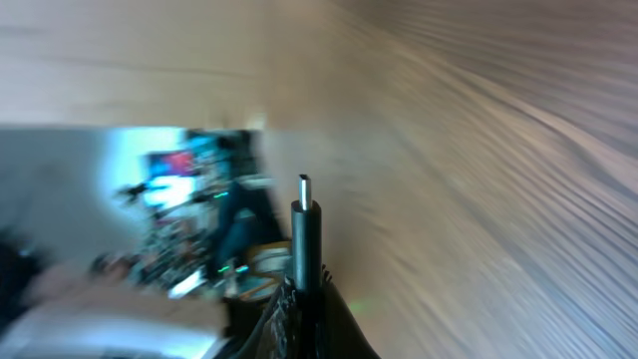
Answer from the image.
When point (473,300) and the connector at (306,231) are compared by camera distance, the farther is point (473,300).
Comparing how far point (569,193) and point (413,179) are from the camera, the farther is point (413,179).
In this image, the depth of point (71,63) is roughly 67 centimeters.
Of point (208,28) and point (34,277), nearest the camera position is point (34,277).
